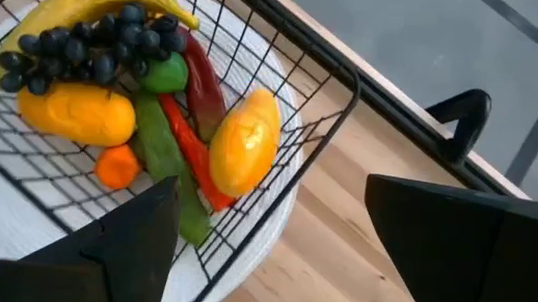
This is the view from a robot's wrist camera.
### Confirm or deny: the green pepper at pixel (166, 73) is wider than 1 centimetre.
Yes.

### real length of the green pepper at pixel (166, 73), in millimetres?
46 millimetres.

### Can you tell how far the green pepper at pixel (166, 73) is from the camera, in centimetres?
31.6 centimetres.

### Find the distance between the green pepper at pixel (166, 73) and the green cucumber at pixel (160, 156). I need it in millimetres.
78 millimetres.

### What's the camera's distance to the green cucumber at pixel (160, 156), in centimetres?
31.5 centimetres.

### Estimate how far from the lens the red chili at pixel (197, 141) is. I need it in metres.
0.333 metres.

